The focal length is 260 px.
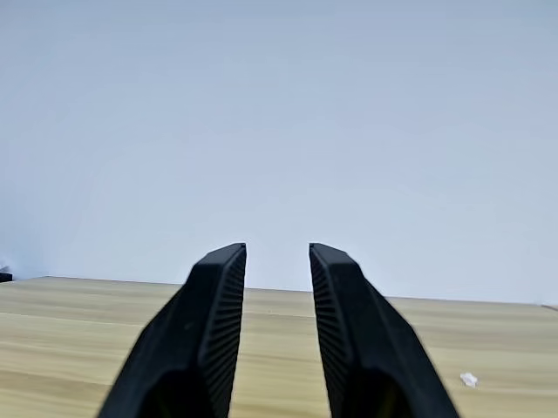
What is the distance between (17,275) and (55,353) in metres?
0.650

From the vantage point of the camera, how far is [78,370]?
332 millimetres

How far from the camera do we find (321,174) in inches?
25.09

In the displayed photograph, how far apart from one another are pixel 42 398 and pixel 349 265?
0.381 m

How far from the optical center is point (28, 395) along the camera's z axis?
0.912ft

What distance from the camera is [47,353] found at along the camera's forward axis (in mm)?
371

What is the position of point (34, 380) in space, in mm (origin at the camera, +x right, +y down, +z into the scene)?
(-288, 185, 305)

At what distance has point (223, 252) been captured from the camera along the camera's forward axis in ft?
0.274

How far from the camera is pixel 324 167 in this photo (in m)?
0.633

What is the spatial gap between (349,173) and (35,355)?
2.129 feet

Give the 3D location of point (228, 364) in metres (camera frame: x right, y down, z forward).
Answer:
(-0.014, 0.038, 0.072)

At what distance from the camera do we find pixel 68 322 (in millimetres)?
479

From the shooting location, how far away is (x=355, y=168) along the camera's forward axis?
0.625 metres

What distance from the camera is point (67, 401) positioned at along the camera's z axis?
0.898 feet

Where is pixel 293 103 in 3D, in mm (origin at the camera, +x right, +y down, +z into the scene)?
(34, -281, 614)

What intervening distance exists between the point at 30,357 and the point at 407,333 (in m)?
0.502
